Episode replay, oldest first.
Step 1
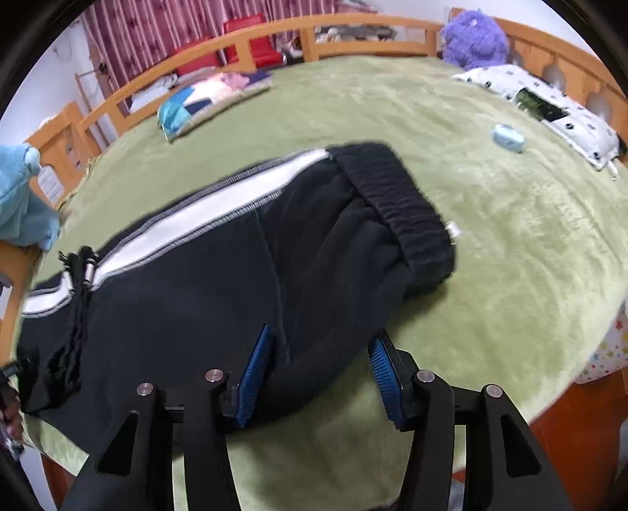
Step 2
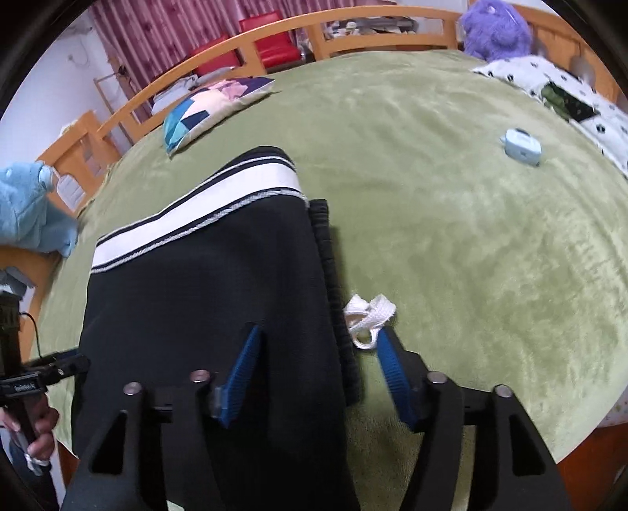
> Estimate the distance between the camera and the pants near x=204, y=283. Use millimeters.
153
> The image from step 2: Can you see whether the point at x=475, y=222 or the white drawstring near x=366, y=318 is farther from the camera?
point at x=475, y=222
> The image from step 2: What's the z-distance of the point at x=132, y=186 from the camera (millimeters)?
518
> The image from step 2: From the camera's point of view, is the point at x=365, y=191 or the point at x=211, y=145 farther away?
point at x=211, y=145
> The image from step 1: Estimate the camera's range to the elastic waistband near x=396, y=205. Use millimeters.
143
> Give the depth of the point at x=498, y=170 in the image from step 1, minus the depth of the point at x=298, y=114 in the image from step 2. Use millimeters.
-177
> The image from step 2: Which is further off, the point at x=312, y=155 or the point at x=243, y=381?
point at x=312, y=155
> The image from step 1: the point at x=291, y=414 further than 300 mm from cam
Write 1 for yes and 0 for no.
0
